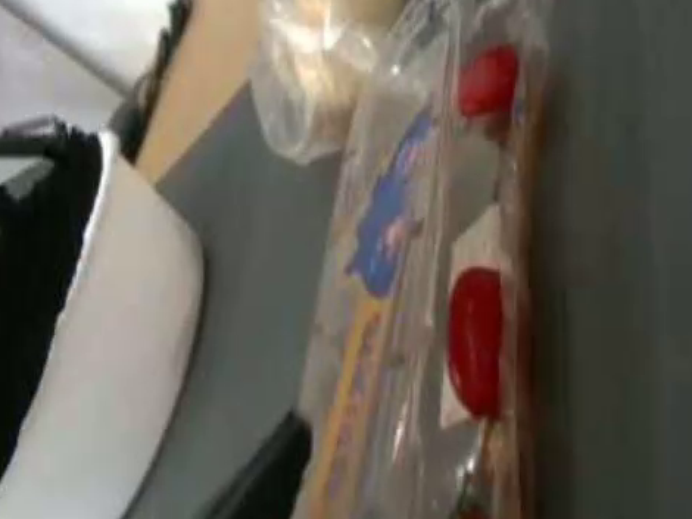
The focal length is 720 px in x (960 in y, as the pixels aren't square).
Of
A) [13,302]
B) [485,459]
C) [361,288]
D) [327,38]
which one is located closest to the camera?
[13,302]

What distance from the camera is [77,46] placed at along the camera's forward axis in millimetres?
1084

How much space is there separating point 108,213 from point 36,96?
2.434ft

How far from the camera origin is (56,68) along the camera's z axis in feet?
3.48

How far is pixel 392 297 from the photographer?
24.2cm

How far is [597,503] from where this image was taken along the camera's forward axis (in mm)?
215

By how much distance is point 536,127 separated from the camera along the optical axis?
264 millimetres

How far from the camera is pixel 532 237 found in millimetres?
268

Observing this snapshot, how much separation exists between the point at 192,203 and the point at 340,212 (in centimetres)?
33.6

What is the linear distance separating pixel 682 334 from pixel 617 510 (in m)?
0.04

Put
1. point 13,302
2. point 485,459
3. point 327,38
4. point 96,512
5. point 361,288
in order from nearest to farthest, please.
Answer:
1. point 13,302
2. point 485,459
3. point 361,288
4. point 327,38
5. point 96,512

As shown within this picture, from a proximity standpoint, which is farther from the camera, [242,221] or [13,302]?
[242,221]

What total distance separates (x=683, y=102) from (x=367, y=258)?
115mm

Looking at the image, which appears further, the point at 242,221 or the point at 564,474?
the point at 242,221

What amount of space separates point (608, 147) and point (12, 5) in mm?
1024

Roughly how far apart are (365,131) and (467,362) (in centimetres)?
10.9

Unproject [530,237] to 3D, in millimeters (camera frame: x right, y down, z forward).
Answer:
(69, -6, 268)

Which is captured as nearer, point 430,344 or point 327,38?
point 430,344

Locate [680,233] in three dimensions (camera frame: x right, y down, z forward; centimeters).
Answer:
(10.3, -0.6, 22.0)

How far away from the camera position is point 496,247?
0.774ft

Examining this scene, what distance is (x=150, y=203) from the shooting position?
49.9 cm

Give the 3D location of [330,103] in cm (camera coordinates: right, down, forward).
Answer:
(-0.8, -6.5, 39.1)

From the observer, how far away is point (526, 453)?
0.722 ft
